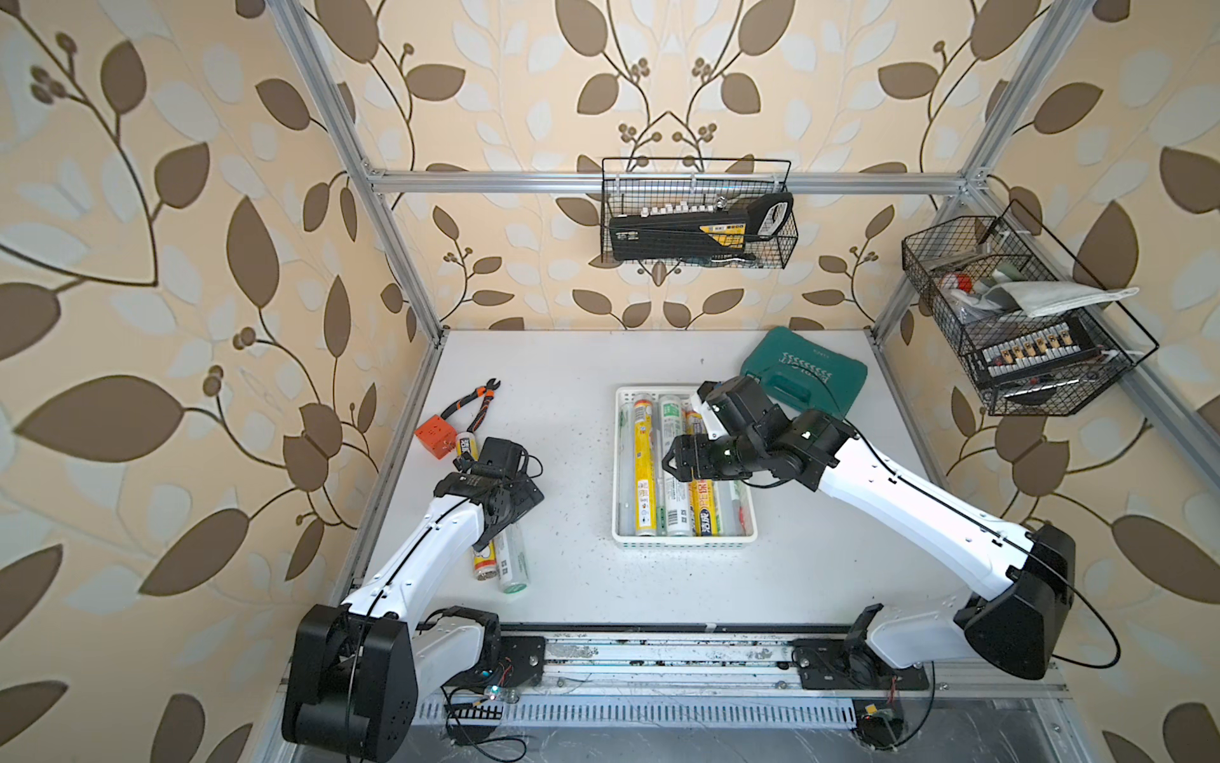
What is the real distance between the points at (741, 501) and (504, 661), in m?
0.49
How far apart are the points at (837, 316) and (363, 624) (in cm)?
118.7
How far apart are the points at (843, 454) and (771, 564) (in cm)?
43.9
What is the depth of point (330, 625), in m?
0.41
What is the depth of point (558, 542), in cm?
88.9
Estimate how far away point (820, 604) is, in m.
0.82
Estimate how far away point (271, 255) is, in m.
0.72
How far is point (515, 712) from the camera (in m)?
0.71
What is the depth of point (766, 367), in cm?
109.5
